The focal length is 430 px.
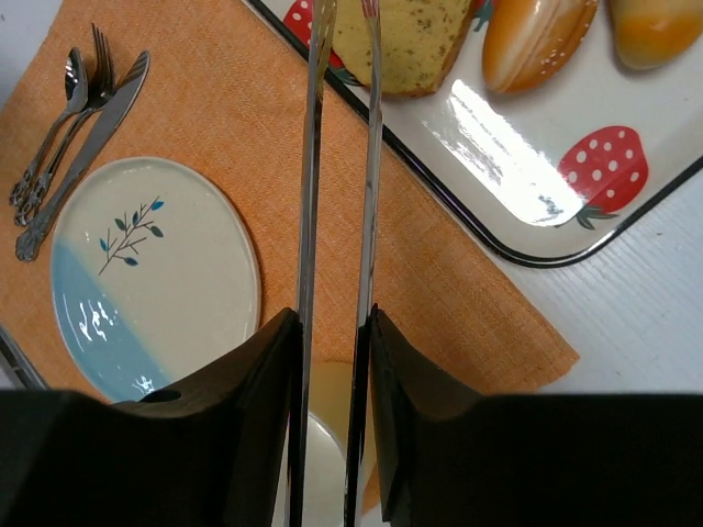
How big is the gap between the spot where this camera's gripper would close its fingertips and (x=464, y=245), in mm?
136

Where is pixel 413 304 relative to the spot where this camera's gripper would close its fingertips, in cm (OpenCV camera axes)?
(4.6, 0.6, 12.7)

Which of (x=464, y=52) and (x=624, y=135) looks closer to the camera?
(x=624, y=135)

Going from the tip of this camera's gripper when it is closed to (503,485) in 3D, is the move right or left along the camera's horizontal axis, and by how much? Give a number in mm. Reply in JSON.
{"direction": "right", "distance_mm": 18}

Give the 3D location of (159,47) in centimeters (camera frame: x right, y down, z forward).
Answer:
(-14.7, -17.1, 32.7)

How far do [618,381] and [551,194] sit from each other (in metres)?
0.117

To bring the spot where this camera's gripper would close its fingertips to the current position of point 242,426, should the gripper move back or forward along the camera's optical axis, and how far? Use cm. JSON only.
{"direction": "back", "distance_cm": 7.6}

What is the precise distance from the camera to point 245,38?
29.4 centimetres

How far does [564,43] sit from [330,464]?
23.6cm

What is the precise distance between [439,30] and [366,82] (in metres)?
0.050

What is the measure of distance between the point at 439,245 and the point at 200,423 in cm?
22.3

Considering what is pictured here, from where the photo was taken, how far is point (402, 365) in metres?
0.094

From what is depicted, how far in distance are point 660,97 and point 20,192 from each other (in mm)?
500

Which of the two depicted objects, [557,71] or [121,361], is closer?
[557,71]

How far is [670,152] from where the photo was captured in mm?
230

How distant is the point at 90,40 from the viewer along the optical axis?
345 mm

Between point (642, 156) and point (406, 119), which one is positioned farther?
point (406, 119)

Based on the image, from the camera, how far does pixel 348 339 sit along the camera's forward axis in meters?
0.299

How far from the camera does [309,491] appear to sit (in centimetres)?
20.4

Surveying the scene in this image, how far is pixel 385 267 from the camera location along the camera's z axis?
0.282 meters

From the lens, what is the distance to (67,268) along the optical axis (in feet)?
1.221

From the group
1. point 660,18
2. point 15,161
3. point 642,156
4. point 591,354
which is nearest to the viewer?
point 660,18

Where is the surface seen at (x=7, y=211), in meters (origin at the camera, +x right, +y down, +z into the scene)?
(-0.324, -0.055, 0.400)

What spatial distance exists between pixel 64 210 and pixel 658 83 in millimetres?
432

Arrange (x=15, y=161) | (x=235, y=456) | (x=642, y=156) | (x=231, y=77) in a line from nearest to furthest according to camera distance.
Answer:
1. (x=235, y=456)
2. (x=642, y=156)
3. (x=231, y=77)
4. (x=15, y=161)

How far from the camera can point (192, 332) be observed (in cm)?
33.7

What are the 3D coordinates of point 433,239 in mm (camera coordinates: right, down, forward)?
(50, -18, 264)
